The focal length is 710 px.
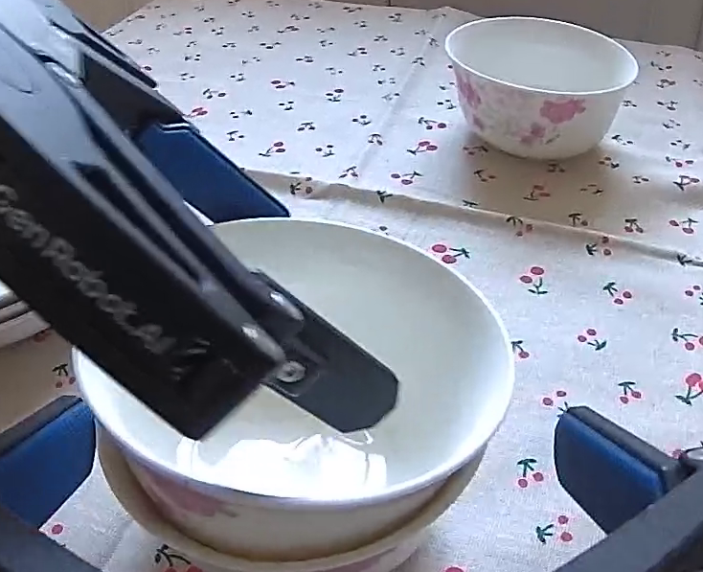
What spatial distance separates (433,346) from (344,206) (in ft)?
0.60

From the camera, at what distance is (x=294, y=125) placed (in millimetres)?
424

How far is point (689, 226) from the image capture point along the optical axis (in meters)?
0.34

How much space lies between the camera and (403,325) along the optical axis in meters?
0.18

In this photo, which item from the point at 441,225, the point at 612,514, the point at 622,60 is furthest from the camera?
the point at 622,60

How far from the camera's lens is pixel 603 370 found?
265 mm

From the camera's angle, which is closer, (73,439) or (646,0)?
(73,439)

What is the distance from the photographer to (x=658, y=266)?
0.31 metres

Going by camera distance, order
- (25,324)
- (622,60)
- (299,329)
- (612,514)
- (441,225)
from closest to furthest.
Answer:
(612,514) < (299,329) < (25,324) < (441,225) < (622,60)

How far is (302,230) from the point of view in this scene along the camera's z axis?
194 millimetres

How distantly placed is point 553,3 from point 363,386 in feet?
2.40

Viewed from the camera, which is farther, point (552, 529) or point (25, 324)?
point (25, 324)

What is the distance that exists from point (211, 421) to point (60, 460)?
30 mm

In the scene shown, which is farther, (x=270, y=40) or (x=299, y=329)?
(x=270, y=40)

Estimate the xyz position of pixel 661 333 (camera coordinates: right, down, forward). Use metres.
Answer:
(0.129, 0.021, 0.279)

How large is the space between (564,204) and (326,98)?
0.586 feet

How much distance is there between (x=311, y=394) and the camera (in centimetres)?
14.7

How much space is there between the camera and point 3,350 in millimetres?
275

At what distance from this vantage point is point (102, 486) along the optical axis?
0.22m

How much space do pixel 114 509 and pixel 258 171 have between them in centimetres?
20.1

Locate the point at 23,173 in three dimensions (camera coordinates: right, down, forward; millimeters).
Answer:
(-43, -14, 86)

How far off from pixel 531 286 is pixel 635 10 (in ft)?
1.91

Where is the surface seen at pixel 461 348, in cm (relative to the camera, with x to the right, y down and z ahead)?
(2.7, 1.5, 17.3)
